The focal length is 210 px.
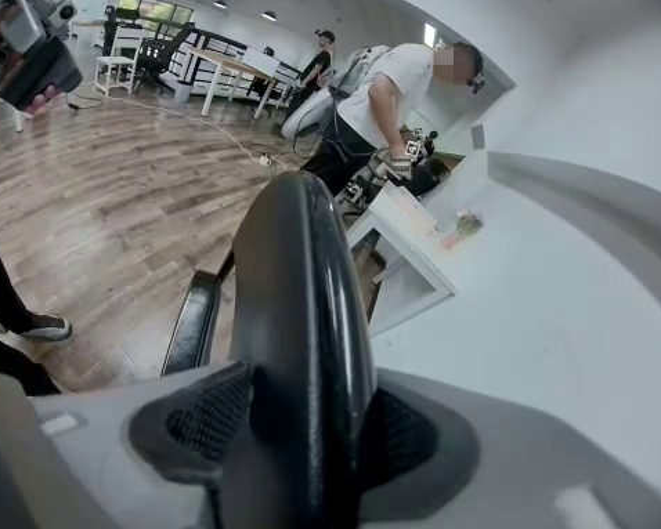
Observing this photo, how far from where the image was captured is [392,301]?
148.4 cm

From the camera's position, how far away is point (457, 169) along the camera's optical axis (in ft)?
5.929

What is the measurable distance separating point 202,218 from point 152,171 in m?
0.607

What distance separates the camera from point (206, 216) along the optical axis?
126.5 cm

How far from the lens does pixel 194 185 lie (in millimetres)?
1339

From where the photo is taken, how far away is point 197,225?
1172 millimetres

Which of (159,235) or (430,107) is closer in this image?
(159,235)

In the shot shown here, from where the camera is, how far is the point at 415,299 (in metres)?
1.244

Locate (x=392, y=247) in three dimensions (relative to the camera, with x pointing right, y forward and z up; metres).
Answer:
(0.657, 2.198, 0.175)

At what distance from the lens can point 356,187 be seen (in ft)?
9.907

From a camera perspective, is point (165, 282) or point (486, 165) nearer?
point (165, 282)

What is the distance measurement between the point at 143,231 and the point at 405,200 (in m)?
1.727

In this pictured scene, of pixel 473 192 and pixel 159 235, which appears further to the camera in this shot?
pixel 473 192

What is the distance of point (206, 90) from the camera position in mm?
2374

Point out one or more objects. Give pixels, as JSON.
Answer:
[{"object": "backrest", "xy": [300, 282]}]

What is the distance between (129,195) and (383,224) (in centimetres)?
155.3

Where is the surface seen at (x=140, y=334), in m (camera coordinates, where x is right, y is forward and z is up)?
(-0.822, 0.664, -0.318)

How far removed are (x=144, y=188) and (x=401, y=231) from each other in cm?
163.0
